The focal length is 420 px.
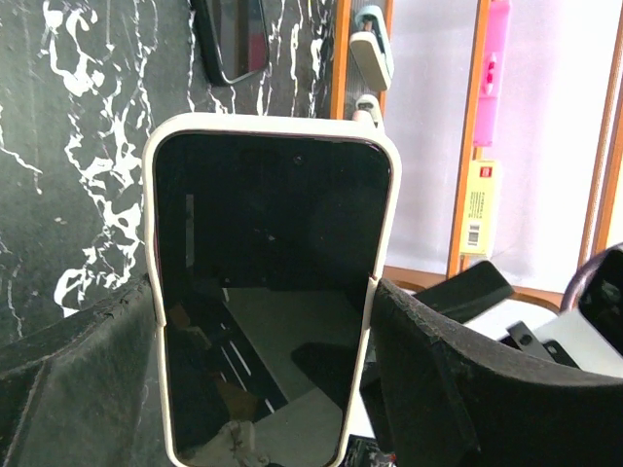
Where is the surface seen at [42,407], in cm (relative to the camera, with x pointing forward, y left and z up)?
(6.7, 4.6, -3.0)

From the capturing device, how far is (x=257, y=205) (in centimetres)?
12.6

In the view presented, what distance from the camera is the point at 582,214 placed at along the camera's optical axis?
606 mm

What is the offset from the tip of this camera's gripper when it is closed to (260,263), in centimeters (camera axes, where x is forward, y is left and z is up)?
(-1.5, -0.1, 1.0)

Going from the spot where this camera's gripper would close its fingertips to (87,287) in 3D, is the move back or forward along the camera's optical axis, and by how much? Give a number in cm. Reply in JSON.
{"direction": "forward", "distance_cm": 7.6}

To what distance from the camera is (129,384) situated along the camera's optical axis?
11.0cm

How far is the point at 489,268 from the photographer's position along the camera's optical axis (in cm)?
23.0

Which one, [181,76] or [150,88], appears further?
[181,76]

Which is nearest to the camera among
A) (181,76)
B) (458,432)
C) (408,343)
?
(458,432)

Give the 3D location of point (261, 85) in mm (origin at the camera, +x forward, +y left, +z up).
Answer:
(365, 44, 130)

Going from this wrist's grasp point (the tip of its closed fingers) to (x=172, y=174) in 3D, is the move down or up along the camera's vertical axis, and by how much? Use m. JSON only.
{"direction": "up", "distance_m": 0.036}

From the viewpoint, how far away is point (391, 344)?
0.123 meters

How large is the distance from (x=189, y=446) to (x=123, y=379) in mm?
67

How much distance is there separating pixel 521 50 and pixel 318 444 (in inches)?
24.99

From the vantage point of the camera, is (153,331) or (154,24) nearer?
(153,331)

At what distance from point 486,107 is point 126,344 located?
0.493 metres

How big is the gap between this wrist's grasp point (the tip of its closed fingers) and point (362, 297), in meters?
0.034

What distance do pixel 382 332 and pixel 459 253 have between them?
0.377m

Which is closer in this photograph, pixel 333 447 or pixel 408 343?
pixel 408 343

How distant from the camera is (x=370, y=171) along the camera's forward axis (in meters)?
0.123

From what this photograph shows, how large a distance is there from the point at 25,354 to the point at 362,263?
0.308 feet

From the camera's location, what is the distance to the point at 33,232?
193mm

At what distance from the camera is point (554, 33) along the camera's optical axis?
602mm

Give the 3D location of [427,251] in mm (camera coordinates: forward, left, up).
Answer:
(688, -182, -29)

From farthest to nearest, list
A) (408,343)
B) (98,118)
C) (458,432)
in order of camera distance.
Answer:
(98,118), (408,343), (458,432)

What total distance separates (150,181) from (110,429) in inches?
2.59

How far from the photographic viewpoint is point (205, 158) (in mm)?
118
